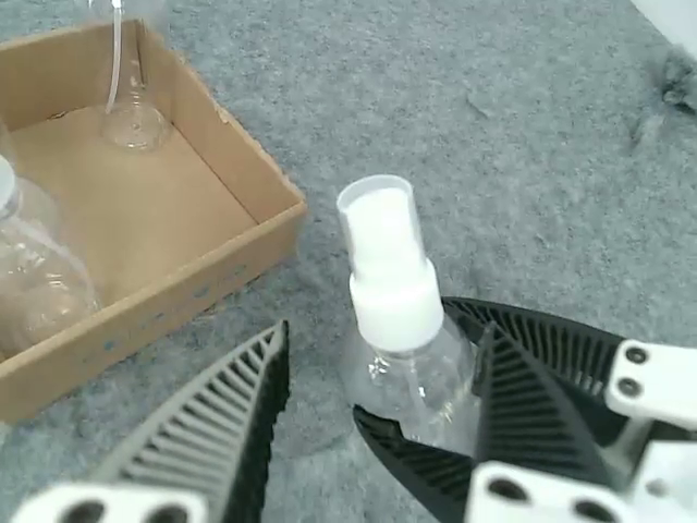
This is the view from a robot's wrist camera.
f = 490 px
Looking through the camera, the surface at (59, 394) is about 20 cm away.
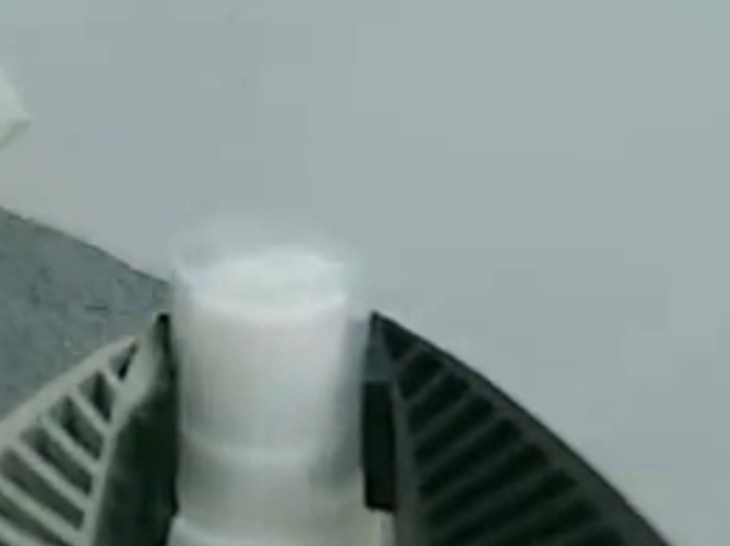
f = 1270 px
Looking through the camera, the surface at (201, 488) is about 13 cm away.
